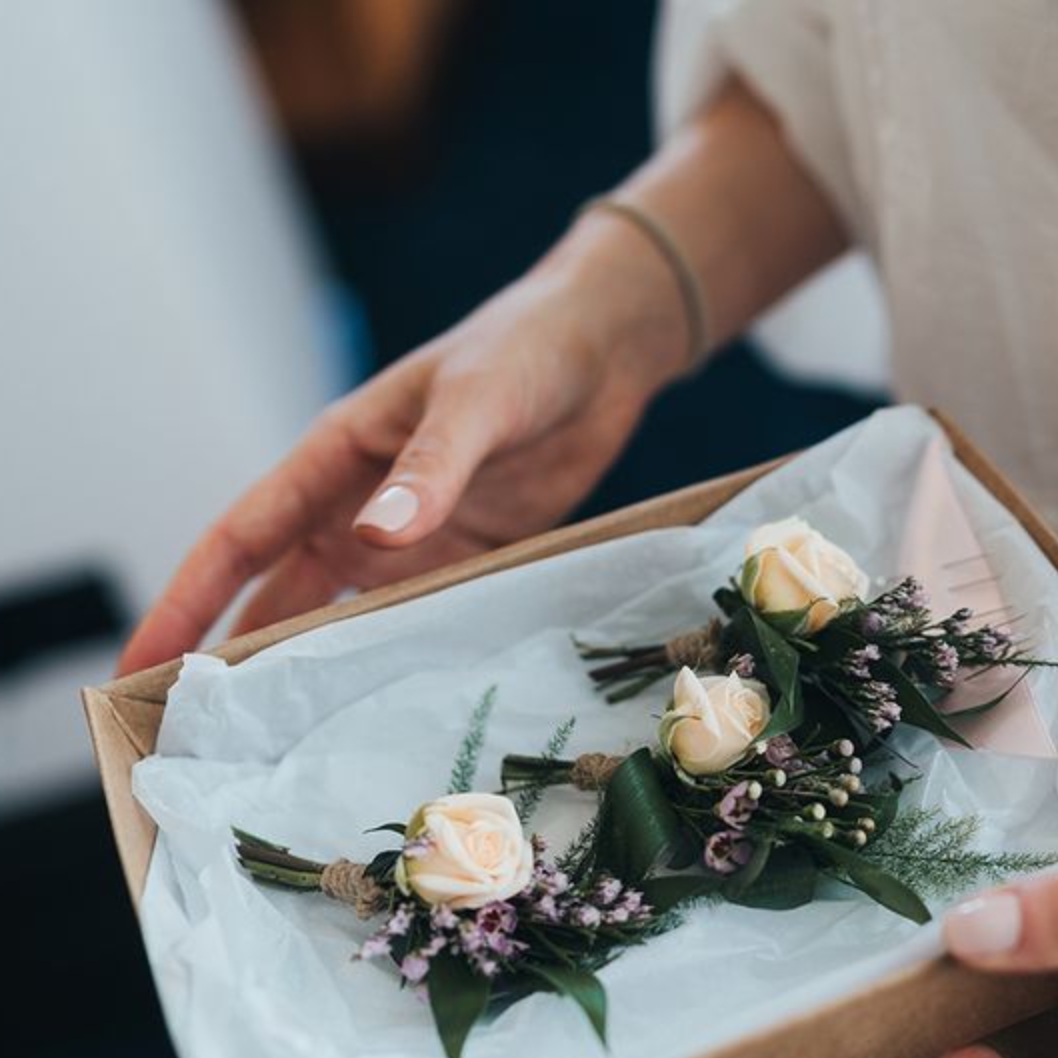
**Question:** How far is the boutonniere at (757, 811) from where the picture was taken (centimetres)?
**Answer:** 51.5

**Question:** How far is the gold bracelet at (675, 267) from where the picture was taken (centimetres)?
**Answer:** 69.9

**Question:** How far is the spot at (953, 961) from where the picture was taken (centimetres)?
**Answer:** 46.8

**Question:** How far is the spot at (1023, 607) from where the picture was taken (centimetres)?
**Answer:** 54.0

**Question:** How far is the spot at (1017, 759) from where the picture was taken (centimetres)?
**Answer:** 52.2

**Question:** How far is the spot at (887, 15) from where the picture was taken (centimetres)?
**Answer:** 59.4

